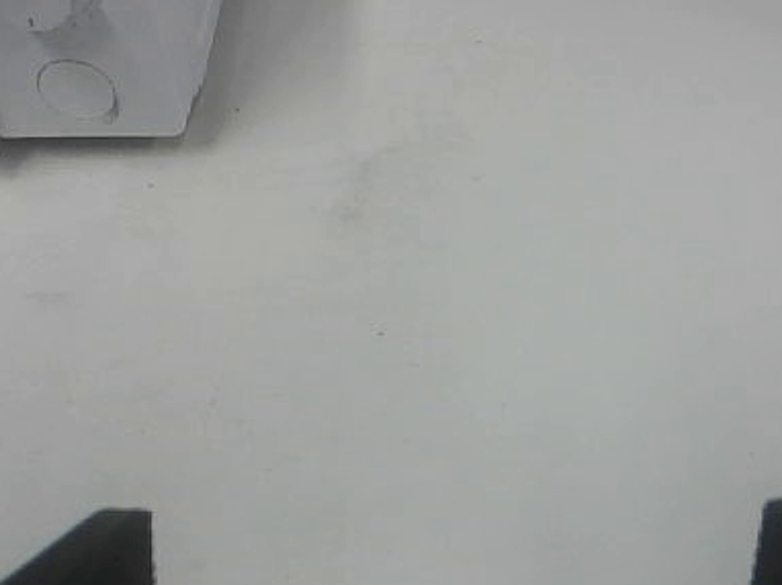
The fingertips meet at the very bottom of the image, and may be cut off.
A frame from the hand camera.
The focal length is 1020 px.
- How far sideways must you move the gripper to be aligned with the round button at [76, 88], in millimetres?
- left by 172 mm
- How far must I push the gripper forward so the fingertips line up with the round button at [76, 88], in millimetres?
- 402 mm
